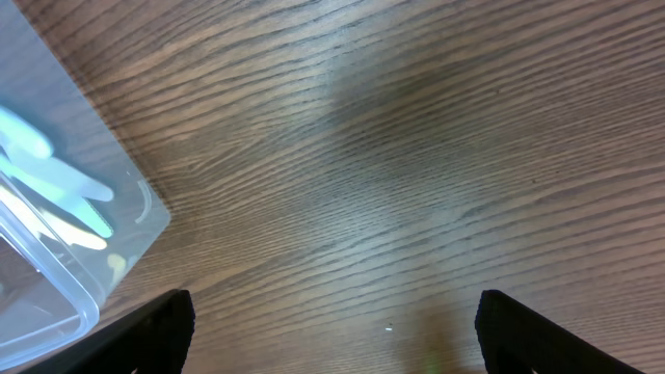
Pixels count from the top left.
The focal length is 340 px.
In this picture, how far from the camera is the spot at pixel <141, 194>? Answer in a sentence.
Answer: The range from the camera to the spot at pixel <141, 194> is 25.3 cm.
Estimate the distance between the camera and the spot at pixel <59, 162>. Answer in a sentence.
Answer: The photo places the spot at pixel <59, 162> at a depth of 24.5 cm.
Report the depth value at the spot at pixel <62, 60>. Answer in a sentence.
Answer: The camera is separated from the spot at pixel <62, 60> by 21.6 cm.
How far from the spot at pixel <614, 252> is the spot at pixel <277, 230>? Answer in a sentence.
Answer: The spot at pixel <614, 252> lies at a distance from the spot at pixel <277, 230> of about 23.2 cm.
